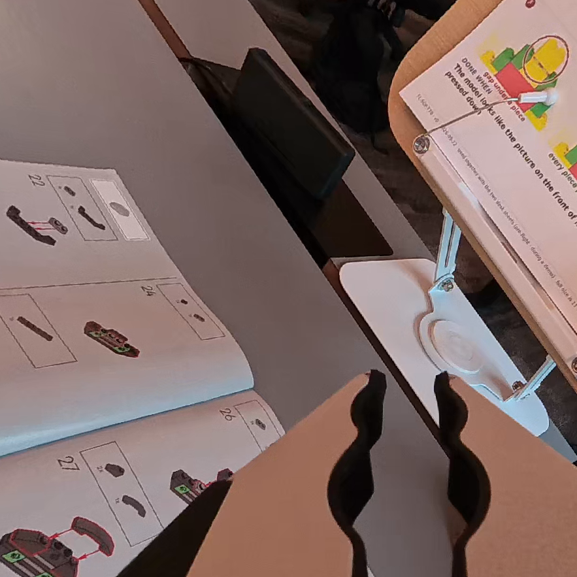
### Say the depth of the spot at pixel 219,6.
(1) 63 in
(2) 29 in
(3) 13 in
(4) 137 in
2

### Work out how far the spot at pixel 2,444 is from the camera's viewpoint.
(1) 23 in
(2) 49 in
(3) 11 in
3

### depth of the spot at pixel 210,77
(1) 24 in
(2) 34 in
1

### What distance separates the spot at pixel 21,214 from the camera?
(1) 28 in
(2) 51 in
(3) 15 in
3

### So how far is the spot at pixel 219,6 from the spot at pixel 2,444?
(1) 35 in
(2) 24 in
2

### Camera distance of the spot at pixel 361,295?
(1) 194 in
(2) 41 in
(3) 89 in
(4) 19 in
4

